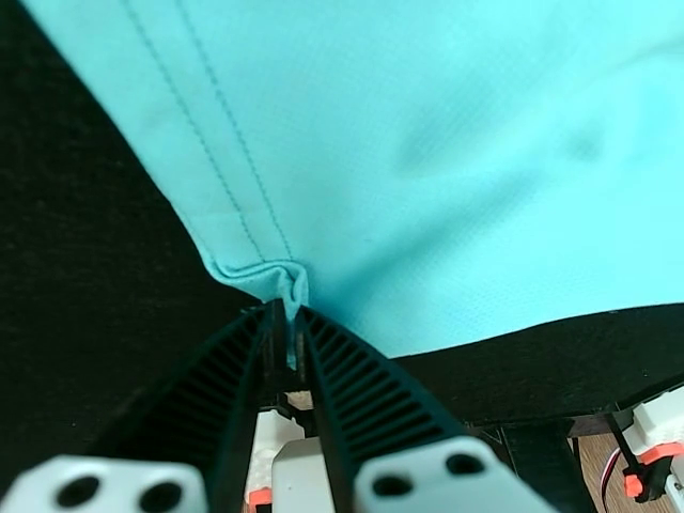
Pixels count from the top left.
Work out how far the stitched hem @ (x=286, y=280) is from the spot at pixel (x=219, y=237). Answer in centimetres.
2.1 centimetres
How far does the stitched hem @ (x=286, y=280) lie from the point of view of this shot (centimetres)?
13.0 centimetres
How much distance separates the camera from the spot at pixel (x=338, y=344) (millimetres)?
111 millimetres
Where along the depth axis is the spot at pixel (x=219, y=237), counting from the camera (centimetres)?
12.3 centimetres
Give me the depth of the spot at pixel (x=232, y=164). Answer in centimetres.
11.0 centimetres
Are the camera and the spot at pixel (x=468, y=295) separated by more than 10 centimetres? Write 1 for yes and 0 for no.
1
